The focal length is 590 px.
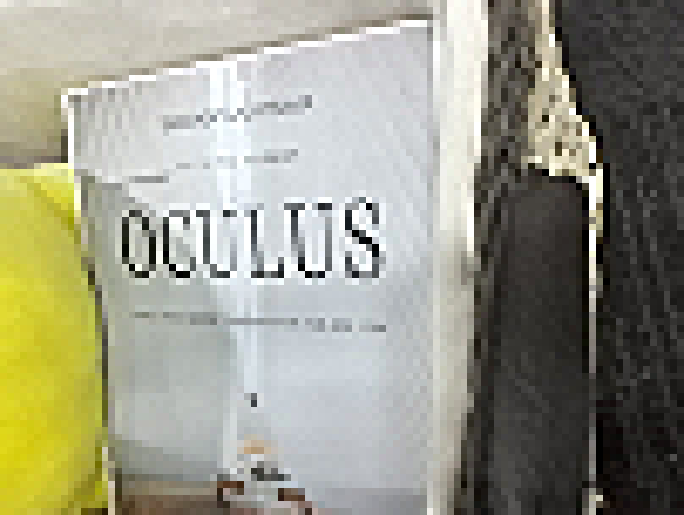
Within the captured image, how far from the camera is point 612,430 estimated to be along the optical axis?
262 millimetres

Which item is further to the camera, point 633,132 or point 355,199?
point 633,132

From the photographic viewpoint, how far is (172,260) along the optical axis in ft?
0.766

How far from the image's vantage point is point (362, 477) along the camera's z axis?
214mm

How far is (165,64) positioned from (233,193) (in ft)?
0.179

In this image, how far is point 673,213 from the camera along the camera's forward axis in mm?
263

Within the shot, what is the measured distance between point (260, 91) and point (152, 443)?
15.2cm

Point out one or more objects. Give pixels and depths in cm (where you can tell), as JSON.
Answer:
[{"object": "booklet", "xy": [267, 281], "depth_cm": 21.9}, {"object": "pale liner", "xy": [152, 23]}]

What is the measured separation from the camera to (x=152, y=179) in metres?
0.230

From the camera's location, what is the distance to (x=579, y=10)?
0.294m

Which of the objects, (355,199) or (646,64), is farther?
(646,64)

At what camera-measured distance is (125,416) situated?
25.5 cm

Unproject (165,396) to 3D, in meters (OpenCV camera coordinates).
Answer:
(-0.072, 0.057, 0.246)

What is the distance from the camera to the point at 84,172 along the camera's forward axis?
0.794 feet

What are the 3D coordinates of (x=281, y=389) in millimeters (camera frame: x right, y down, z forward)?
(-23, 50, 224)

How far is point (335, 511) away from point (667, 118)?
0.227 metres

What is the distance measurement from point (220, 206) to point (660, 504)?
0.224 meters
